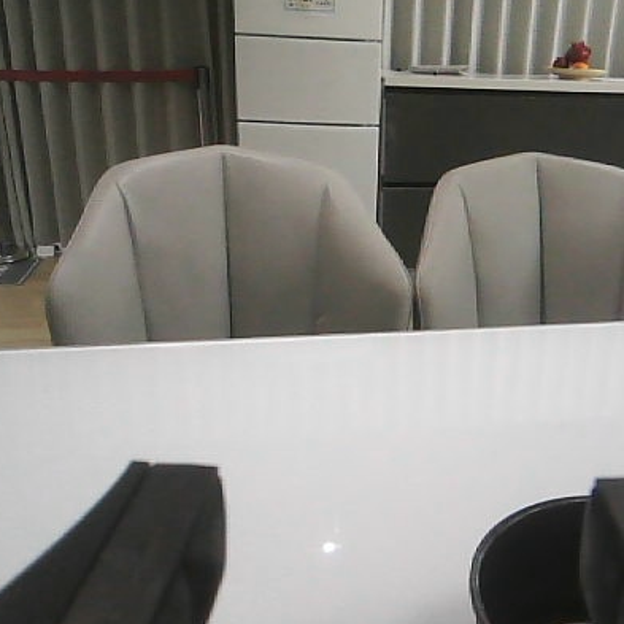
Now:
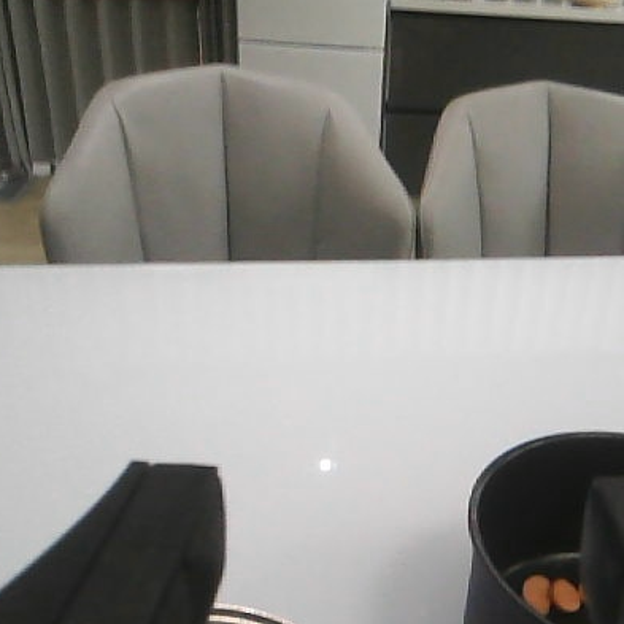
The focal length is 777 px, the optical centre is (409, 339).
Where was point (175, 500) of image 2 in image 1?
on the gripper
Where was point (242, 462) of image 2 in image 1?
[245, 543]
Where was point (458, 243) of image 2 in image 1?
[455, 314]
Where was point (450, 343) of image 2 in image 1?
[449, 413]
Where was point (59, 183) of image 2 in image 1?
[65, 266]
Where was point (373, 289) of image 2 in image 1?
[373, 361]
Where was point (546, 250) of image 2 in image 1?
[542, 317]
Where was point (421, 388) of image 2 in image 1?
[422, 459]
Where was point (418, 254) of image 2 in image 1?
[416, 326]
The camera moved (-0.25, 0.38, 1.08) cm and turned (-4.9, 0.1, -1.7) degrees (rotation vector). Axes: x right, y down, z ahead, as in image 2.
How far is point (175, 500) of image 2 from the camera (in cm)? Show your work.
In image 1: it moves with the camera, so can't triangulate
Depth by eye ≈ 9.8 cm
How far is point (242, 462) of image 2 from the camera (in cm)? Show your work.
In image 1: (245, 543)
Lens distortion: small
Without the rotation = (245, 543) rotated by (4.9, -0.1, 1.7) degrees = (242, 469)
Disparity in y = 469 − 462 = 7 px, too small to triangulate
Depth by eye ≈ 53.4 cm
